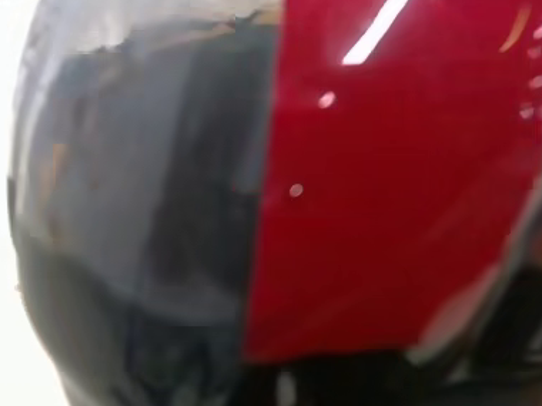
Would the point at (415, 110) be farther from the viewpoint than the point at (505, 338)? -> nope
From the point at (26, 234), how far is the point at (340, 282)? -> 6.5cm
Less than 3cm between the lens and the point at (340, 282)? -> nope
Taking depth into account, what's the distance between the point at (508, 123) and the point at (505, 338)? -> 4.1cm
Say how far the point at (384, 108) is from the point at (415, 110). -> 0.4cm
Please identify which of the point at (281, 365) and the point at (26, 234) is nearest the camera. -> the point at (281, 365)
